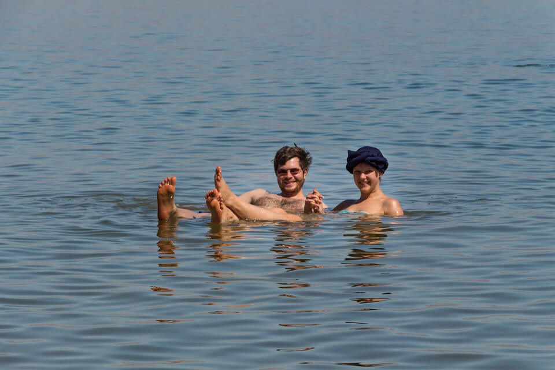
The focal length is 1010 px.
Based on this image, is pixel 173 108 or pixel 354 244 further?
pixel 173 108

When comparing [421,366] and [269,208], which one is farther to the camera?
[269,208]

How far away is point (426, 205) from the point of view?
45.1 ft

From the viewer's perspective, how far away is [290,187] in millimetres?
13117

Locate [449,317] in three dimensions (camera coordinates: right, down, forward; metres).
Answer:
(1.36, 1.05, 7.97)

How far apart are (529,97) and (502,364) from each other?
18826 millimetres

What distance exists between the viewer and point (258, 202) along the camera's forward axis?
13180 mm

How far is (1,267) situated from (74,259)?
2.50ft

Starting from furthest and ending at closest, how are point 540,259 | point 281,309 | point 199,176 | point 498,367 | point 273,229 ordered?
1. point 199,176
2. point 273,229
3. point 540,259
4. point 281,309
5. point 498,367

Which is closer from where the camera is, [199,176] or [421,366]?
[421,366]

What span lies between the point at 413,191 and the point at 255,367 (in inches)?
335

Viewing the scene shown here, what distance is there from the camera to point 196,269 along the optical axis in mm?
9734

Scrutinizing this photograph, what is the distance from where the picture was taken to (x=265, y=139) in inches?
770

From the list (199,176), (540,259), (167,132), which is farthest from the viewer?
(167,132)

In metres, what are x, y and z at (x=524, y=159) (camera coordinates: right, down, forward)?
(4.20, -0.44, 17.17)

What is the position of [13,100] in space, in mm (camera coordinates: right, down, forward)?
(-6618, -2119, 25281)

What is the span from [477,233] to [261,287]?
354 cm

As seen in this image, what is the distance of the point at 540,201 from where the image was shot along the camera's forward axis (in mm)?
13539

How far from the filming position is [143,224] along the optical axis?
12.4m

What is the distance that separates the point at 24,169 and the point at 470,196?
23.9ft

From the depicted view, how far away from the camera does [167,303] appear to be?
8.44 meters

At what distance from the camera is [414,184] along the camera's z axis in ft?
50.8

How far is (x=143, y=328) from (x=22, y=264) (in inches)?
107
